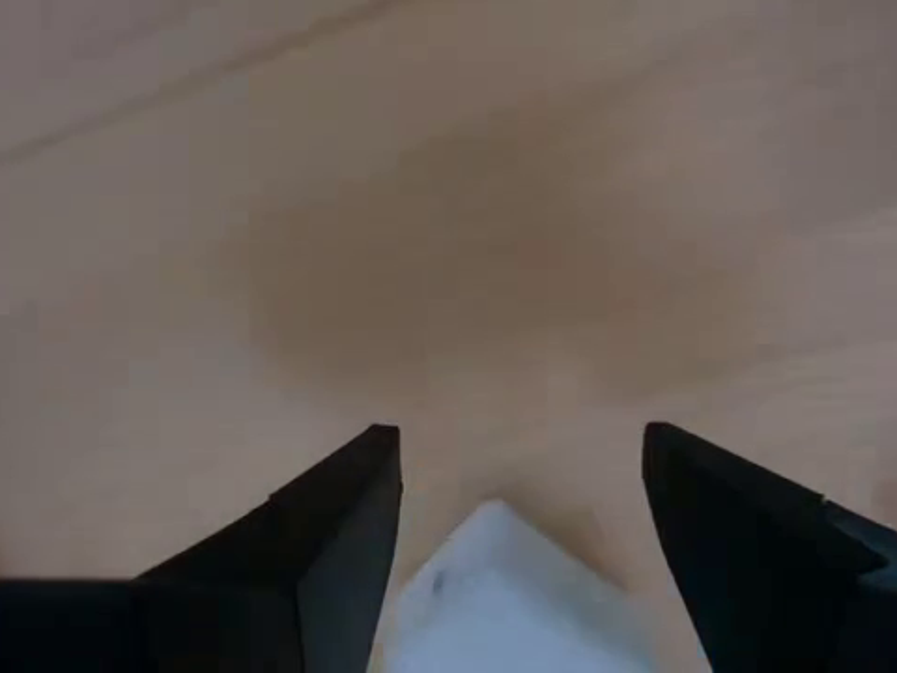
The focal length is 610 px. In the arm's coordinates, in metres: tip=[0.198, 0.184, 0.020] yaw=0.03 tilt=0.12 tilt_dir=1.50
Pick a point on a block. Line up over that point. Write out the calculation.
Block: pixel (503, 589)
Where the gripper would land: (506, 401)
Gap right in the image ≈ -0.001 m
Gap up in the image ≈ -0.034 m
Image right, in the arm's axes = (cos(yaw), sin(yaw)) = (cos(0.03), sin(0.03)) = (1.000, 0.030)
Image up, in the arm's axes = (-sin(yaw), cos(yaw)) = (-0.030, 1.000)
Move = gap right · image right + gap up · image up = -0.001 · (1.000, 0.030) + (-0.034) · (-0.030, 1.000) = (0.000, -0.034) m
Target = tip + move = (0.198, 0.184) + (0.000, -0.034) = (0.198, 0.150) m
Length of the move = √(0.000² + (-0.034)²) = 0.034 m
Already lined up (within 0.02 m)? 0.034 ≥ 0.02, so no
